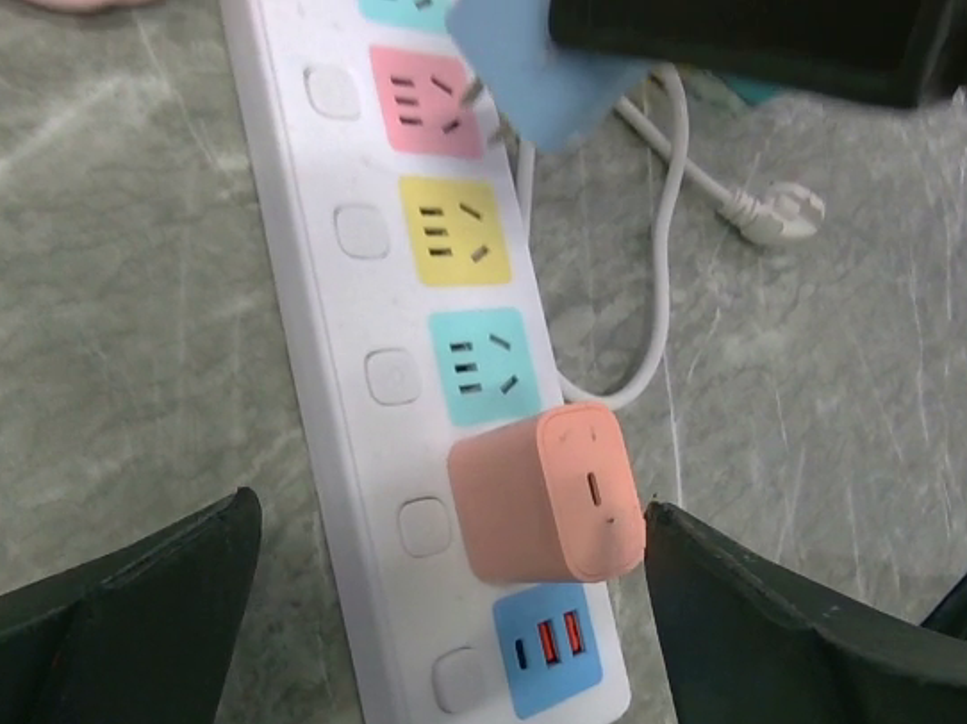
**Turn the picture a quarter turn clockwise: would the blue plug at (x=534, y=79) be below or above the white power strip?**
Below.

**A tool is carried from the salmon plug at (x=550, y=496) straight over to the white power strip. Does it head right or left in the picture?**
Left.

